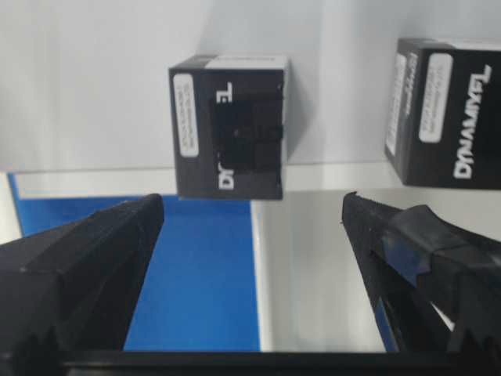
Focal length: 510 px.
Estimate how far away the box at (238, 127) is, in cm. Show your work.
Real span ≈ 4.7 cm
Opposite edges: (173, 127), (283, 128)
Apparent span = √((283 - 173)² + (128 - 127)²) = 110 px
Distance from the camera = focal length · real span / apparent span = 510 · 4.7 / 110 = 21.8 cm
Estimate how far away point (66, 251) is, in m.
0.100
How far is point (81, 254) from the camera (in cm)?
9.9
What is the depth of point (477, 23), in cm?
24.0
